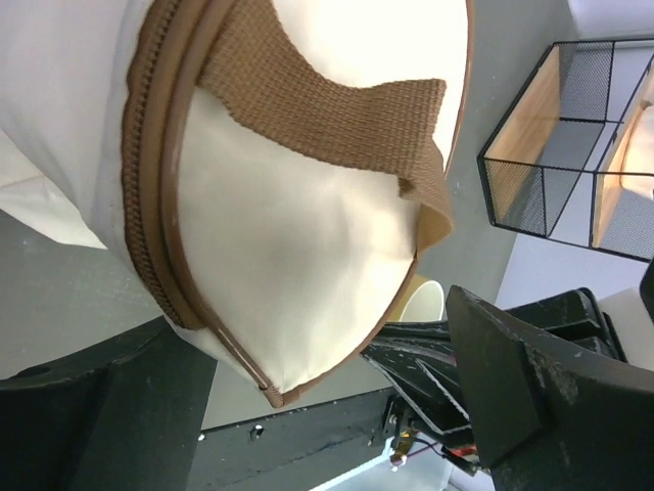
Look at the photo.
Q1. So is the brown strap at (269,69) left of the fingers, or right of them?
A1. That's left.

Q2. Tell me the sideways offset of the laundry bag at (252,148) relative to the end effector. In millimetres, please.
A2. For the laundry bag at (252,148): 17mm left.

